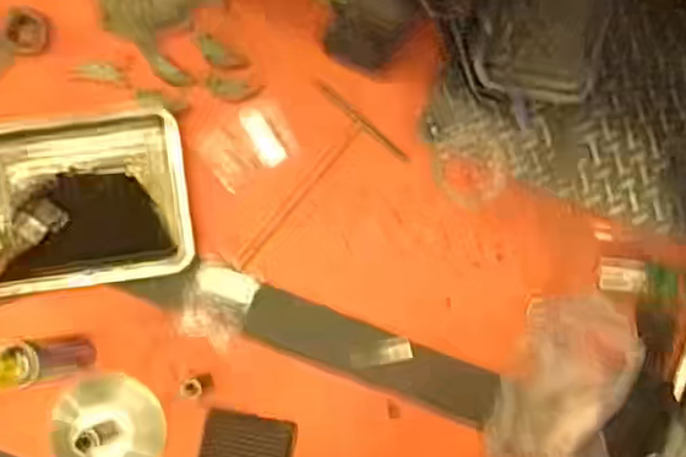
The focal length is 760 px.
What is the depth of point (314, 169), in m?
1.185
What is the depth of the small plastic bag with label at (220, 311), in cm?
118.9
